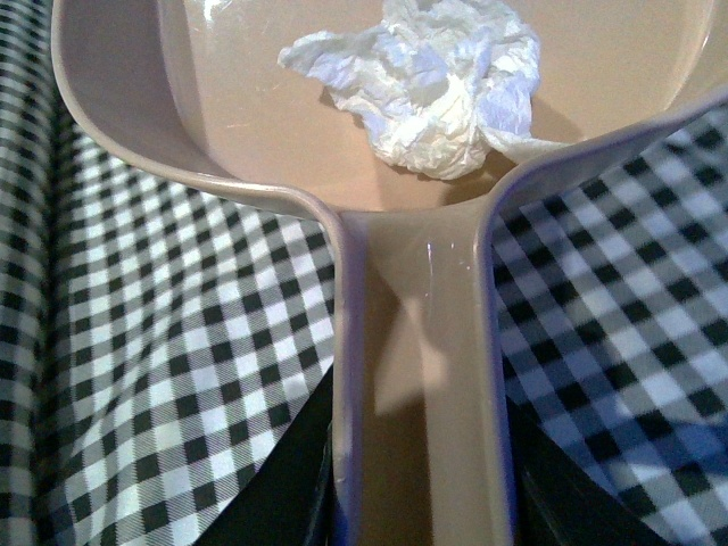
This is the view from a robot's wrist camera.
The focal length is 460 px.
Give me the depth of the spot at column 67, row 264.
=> approximately 0.286 meters
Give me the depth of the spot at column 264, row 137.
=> approximately 0.171 meters
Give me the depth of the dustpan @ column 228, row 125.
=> approximately 0.175 meters
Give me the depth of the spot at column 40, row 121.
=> approximately 0.332 meters
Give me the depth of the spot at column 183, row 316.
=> approximately 0.232 meters
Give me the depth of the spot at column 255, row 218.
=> approximately 0.257 meters
